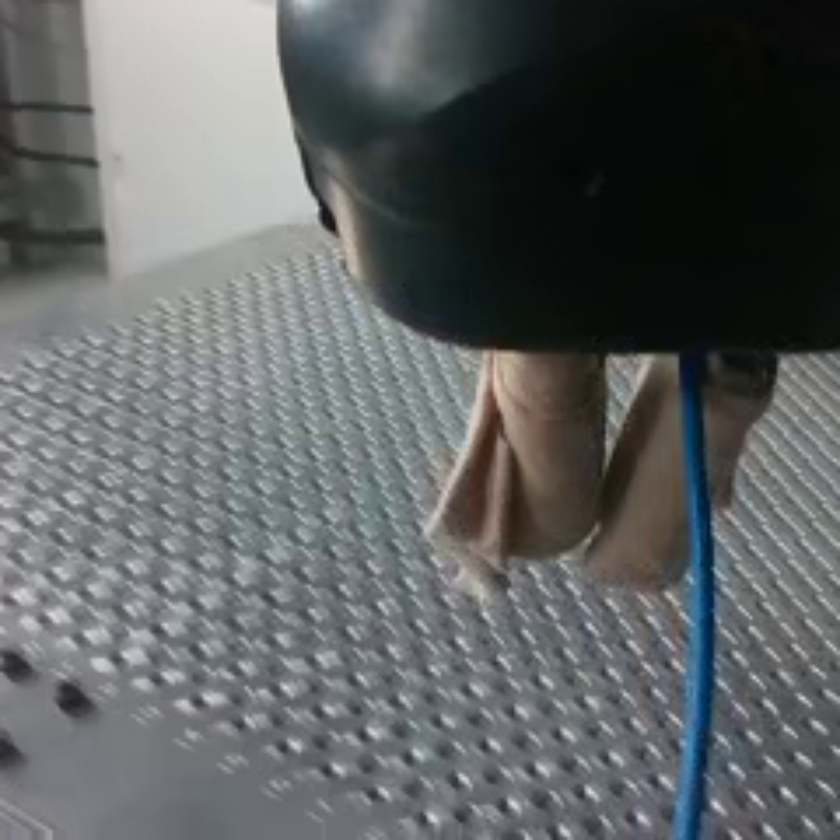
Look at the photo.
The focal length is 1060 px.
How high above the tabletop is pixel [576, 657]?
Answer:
0 millimeters
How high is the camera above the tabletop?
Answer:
290 millimeters
